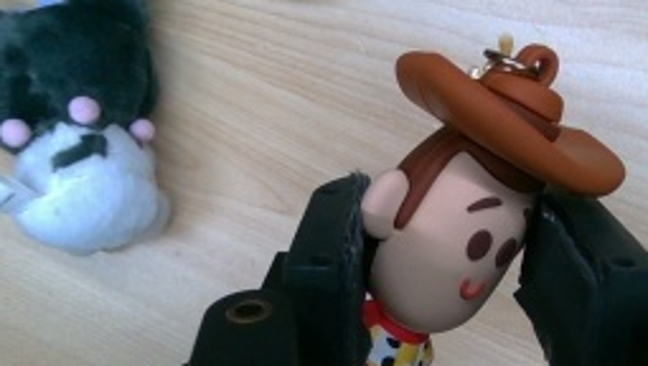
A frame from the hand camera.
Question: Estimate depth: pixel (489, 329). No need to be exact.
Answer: 24 centimetres

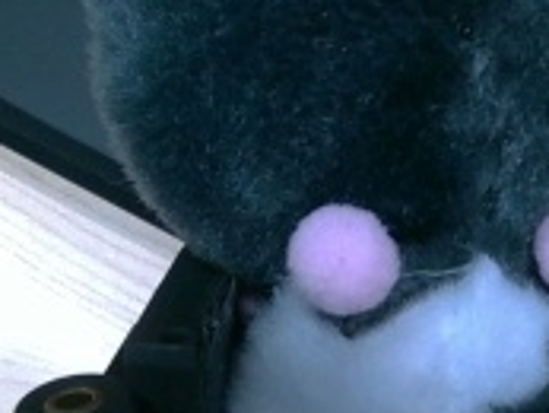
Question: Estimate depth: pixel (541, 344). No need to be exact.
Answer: 7 centimetres

